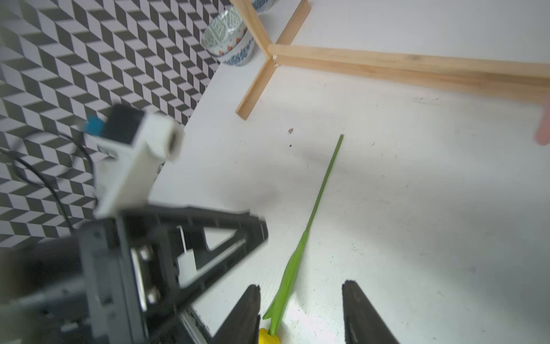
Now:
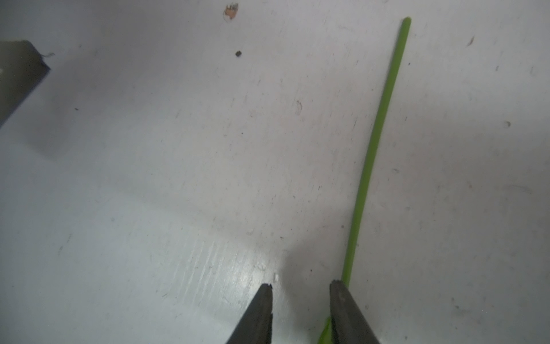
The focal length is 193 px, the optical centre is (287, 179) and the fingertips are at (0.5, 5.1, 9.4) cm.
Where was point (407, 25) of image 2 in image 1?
[342, 137]
